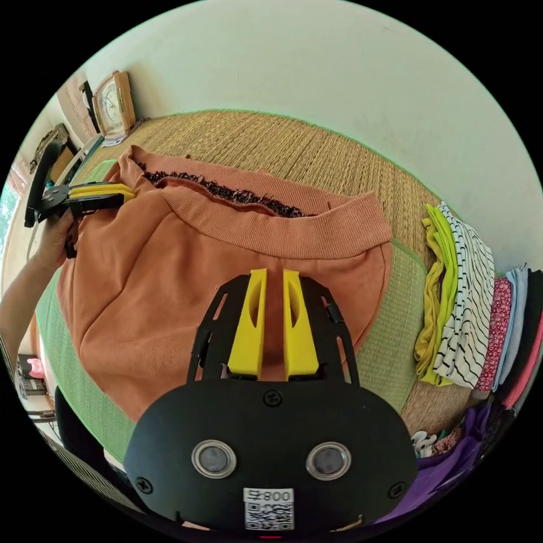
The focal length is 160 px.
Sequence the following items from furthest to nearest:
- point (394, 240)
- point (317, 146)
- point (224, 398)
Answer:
point (317, 146)
point (394, 240)
point (224, 398)

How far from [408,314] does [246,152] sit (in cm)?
41.4

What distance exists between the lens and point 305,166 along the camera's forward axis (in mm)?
257

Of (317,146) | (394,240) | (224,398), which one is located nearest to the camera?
(224,398)

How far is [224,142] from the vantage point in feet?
0.889

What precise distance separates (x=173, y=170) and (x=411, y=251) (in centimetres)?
45.5

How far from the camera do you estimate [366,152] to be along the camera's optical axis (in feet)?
0.909

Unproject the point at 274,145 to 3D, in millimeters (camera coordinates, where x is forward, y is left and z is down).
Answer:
(269, -2, -268)

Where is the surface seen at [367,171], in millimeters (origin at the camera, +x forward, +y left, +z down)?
(264, -202, -220)

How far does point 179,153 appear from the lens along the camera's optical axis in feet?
0.883

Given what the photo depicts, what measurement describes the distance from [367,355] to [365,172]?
0.343 metres

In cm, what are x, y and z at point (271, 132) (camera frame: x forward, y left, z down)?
(28.0, 0.4, -32.8)

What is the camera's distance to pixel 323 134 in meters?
0.284

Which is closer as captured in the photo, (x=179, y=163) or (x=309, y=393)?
(x=309, y=393)

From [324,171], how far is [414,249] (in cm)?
22.5

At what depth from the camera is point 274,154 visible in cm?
26.2

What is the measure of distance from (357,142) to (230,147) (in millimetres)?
310

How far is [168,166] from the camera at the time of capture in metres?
0.222

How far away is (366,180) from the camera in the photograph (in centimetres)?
25.8

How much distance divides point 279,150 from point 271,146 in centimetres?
2.3

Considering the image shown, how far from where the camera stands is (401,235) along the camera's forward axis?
0.752 ft

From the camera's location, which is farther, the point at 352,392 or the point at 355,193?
the point at 355,193
